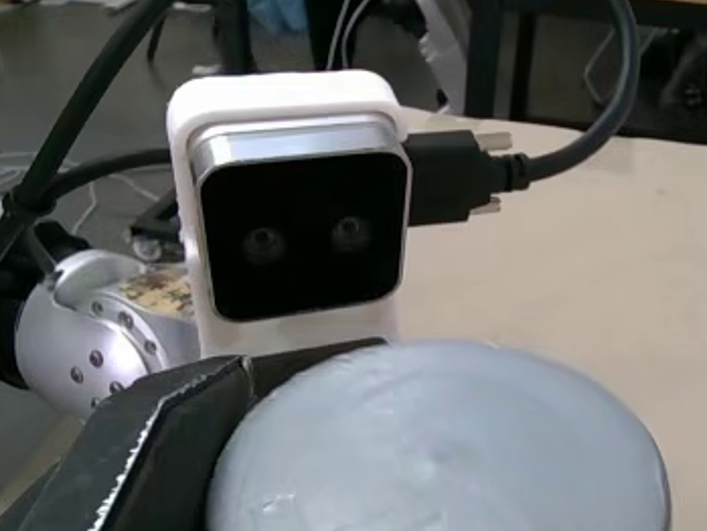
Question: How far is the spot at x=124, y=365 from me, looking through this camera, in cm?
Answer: 24.3 centimeters

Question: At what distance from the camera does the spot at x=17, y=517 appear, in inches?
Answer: 2.6 inches

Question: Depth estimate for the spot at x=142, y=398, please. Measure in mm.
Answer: 78 millimeters

